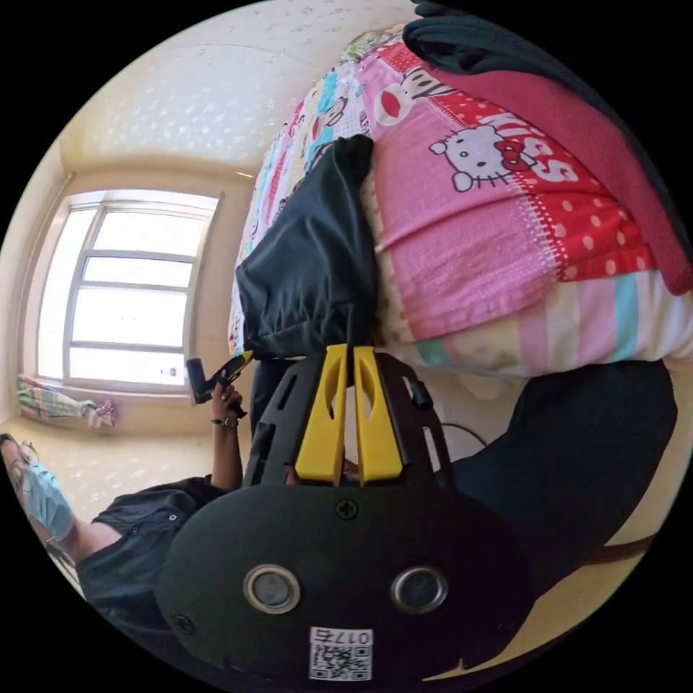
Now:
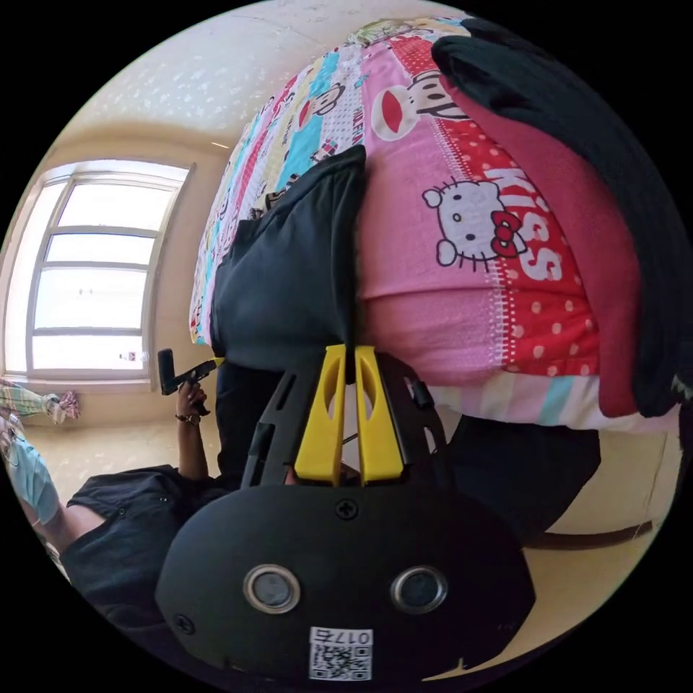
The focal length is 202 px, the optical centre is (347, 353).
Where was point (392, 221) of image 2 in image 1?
[406, 176]
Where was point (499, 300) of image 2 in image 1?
[529, 206]
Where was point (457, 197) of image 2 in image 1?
[459, 141]
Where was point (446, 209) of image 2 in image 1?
[453, 151]
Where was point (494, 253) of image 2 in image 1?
[507, 170]
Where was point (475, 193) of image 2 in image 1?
[475, 135]
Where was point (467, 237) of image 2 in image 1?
[478, 165]
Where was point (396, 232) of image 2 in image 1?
[411, 182]
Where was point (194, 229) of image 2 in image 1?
[229, 254]
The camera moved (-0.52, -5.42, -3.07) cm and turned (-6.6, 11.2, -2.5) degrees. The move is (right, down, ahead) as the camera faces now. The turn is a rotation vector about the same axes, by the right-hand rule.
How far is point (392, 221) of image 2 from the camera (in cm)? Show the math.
In image 1: (406, 176)
Lens distortion: too large to triangulate
Depth by eye ≈ 15.4 cm
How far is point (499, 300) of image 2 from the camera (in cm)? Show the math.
In image 1: (529, 206)
Lens distortion: too large to triangulate
Depth by eye ≈ 10.8 cm
